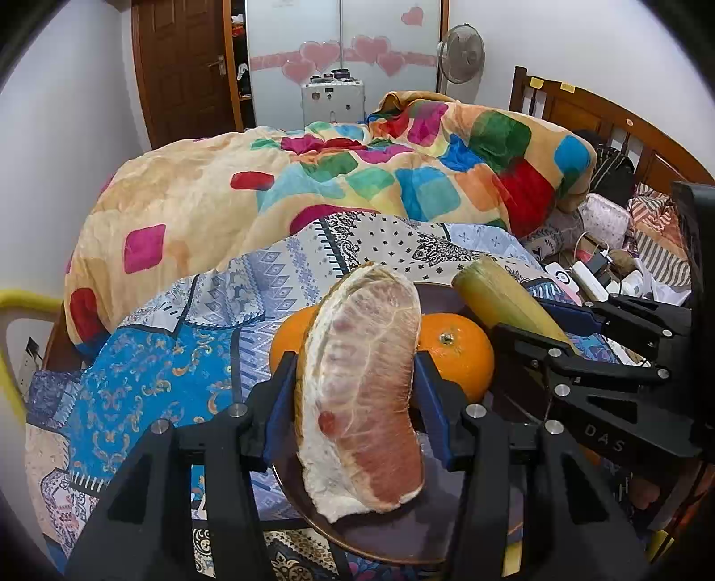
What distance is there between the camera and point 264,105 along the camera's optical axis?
1442mm

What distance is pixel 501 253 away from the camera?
44.0cm

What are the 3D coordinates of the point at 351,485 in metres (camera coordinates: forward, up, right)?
(0.083, -0.073, -0.003)

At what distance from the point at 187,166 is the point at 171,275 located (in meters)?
0.34

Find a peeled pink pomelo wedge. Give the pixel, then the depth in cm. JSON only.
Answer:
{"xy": [361, 389], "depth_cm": 10.0}

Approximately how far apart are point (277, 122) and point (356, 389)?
1.93 meters

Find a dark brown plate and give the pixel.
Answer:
[379,541]

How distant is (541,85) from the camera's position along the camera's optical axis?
2.864ft

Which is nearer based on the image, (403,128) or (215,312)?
(215,312)

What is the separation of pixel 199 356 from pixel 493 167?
0.64 metres

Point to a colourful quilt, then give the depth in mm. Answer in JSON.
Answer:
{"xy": [358, 179], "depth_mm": 468}

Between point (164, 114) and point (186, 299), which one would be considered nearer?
point (186, 299)

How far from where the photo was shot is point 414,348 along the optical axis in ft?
0.39

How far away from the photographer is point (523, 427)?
65 millimetres

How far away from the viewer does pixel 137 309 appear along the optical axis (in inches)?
11.63

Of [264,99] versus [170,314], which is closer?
[170,314]

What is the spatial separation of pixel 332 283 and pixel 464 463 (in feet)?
0.84

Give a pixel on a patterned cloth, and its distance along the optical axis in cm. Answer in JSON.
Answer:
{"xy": [170, 371], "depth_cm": 17.3}

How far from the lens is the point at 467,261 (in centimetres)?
26.4

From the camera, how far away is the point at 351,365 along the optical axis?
0.10 m

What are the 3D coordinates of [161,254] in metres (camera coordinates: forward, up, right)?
(0.341, 0.051, -0.301)
